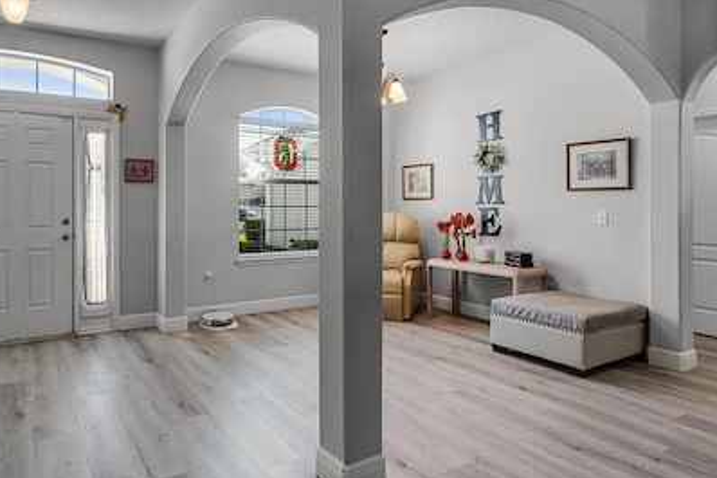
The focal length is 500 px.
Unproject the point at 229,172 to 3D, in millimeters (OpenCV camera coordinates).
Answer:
(-1461, -752, 5377)

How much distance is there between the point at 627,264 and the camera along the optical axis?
4595 millimetres

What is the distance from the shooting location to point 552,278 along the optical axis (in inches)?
203

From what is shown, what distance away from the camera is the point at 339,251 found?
2172 mm

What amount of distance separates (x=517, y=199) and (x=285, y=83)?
2888 millimetres

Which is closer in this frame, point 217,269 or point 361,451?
point 361,451

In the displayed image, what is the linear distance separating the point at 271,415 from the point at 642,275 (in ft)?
10.8

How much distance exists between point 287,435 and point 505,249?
3.52m

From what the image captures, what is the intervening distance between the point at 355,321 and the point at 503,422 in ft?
4.51

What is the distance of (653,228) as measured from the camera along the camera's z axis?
4253 millimetres

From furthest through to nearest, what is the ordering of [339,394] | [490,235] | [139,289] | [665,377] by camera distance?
1. [490,235]
2. [139,289]
3. [665,377]
4. [339,394]

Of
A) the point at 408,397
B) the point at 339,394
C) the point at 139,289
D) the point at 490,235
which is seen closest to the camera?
the point at 339,394

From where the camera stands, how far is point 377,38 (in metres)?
2.18

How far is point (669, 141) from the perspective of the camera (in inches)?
161

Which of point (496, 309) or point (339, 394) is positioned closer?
point (339, 394)

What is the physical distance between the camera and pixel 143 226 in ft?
15.6

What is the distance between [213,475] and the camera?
2.28 m

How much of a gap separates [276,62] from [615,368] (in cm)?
426

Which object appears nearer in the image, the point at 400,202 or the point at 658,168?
the point at 658,168

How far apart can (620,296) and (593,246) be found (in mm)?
478

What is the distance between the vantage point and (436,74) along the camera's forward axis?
603 cm

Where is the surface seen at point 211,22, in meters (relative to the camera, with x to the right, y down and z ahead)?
(-1.06, -1.55, 3.35)

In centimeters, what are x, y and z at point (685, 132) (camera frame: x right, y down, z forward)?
(239, -81, 406)
